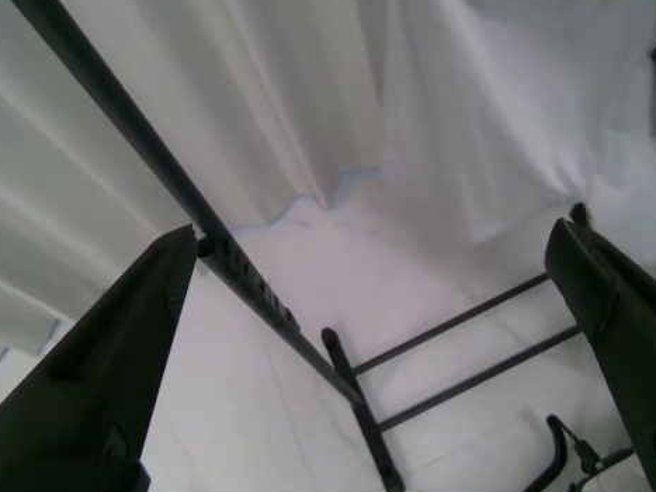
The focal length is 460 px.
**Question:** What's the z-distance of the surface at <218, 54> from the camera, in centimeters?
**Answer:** It's 95.8 centimeters away.

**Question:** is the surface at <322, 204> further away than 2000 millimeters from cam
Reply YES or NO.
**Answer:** NO

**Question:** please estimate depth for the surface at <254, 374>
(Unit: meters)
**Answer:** Roughly 1.133 meters.

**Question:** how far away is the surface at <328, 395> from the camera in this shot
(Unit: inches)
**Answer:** It's about 41.7 inches away.

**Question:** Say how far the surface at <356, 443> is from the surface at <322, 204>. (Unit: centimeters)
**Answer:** I get 64.3 centimeters.

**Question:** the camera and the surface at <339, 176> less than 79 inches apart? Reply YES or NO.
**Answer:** YES

